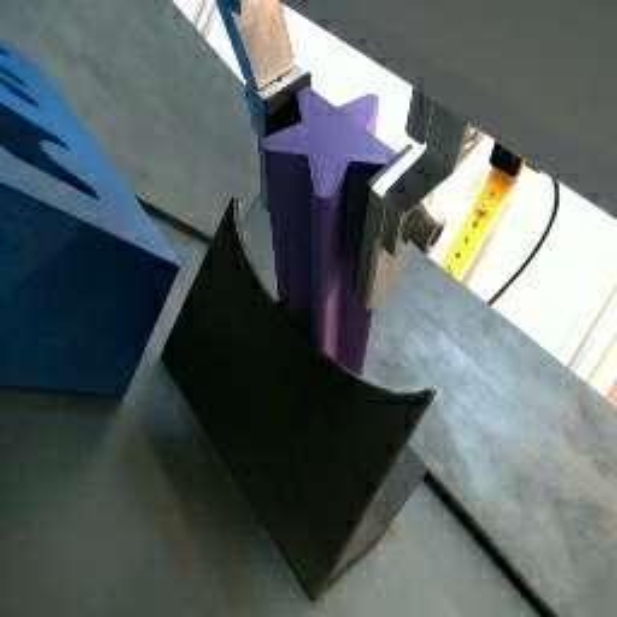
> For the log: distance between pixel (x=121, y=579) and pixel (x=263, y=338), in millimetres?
87
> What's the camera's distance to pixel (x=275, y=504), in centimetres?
15.5
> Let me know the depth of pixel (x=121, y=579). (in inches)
3.9
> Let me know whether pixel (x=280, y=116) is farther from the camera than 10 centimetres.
Yes.
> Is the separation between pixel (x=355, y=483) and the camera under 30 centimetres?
Yes.
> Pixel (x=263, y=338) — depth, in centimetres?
16.8
